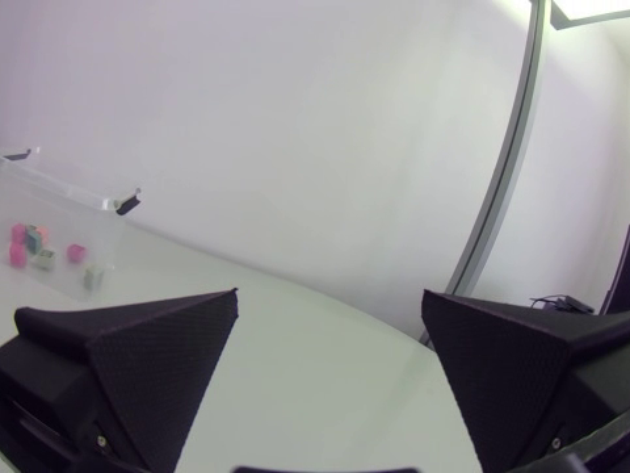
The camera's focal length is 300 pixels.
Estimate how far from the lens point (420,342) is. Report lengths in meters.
0.754 m
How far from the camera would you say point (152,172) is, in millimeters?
717 mm
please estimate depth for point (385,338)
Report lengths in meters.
0.678 m
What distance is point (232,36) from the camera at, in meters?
0.657 m
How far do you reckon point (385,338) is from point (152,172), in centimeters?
73.9 cm
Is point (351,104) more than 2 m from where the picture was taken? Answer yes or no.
no
